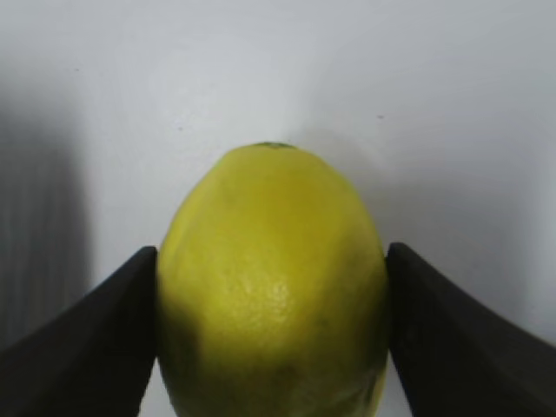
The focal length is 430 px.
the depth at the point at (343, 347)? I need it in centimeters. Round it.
That's 9 cm.
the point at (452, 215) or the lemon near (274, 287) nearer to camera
The nearer one is the lemon near (274, 287).
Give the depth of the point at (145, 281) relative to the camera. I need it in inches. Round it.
It's about 4 in away.
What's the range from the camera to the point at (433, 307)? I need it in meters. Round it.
I'd say 0.09 m.
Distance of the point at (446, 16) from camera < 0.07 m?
no
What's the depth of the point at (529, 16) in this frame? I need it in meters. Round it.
Maybe 0.13 m.
